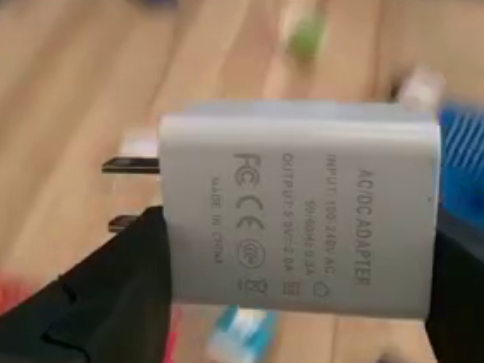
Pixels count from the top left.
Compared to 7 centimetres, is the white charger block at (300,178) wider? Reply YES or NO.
NO
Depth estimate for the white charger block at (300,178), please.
~9.7 centimetres
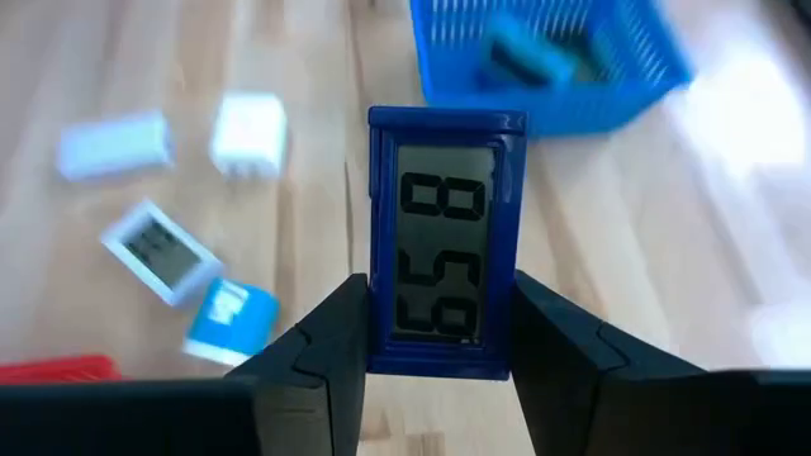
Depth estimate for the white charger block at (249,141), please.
~25.4 centimetres
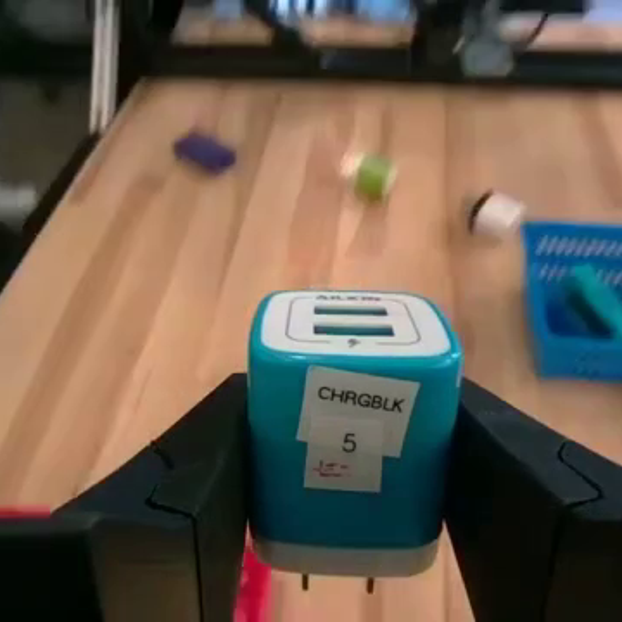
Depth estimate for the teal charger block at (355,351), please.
~8.3 centimetres
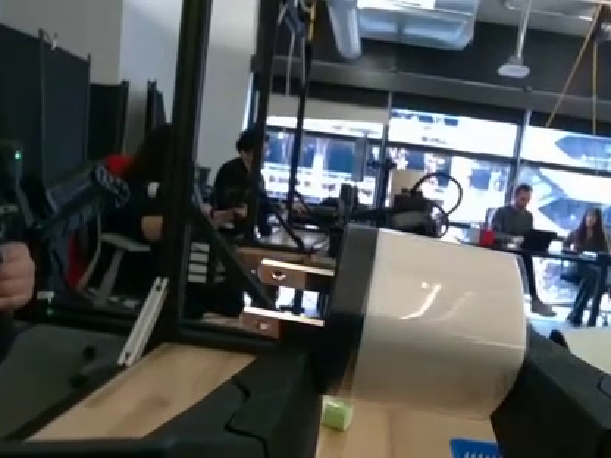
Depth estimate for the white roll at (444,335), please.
~8.5 centimetres
